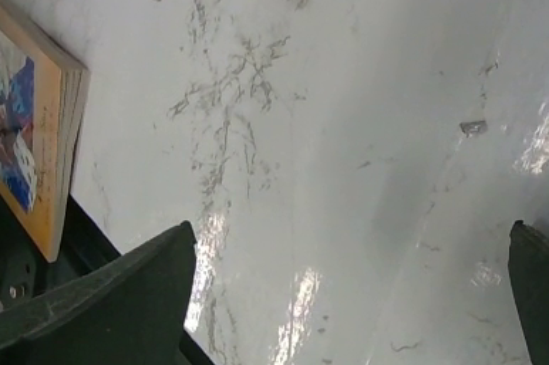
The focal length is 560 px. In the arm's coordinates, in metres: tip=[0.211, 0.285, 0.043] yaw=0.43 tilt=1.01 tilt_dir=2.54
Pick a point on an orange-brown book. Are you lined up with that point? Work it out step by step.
Orange-brown book: pixel (17, 87)
Where the gripper would land, going straight down: (418, 224)
Error right in the picture ≈ -0.290 m
Error up in the picture ≈ 0.059 m
Picture right, in the arm's axes = (cos(yaw), sin(yaw)) = (cos(0.43), sin(0.43)) = (0.909, 0.417)
Picture up, in the arm's axes = (-sin(yaw), cos(yaw)) = (-0.417, 0.909)
Move = error right × picture right + error up × picture up = -0.290 × (0.909, 0.417) + 0.059 × (-0.417, 0.909) = (-0.288, -0.067) m
Target = tip + move = (0.211, 0.285) + (-0.288, -0.067) = (-0.077, 0.218) m
Distance to move = √((-0.288)² + (-0.067)²) = 0.296 m
Lined up (within 0.02 m)? 0.296 ≥ 0.02, so no
